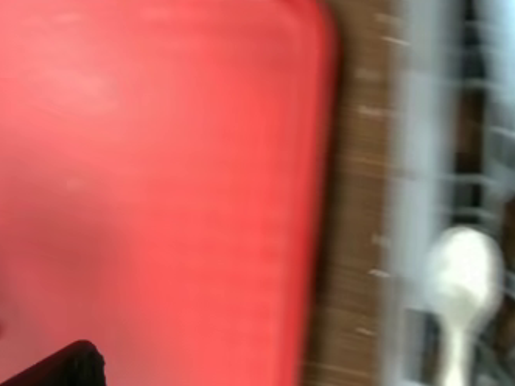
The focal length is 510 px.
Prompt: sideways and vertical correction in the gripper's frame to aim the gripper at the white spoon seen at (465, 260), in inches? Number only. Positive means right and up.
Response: (3.0, -2.7)

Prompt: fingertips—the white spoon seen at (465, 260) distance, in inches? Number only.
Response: 6.9

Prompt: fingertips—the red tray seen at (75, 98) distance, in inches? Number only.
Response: 11.1

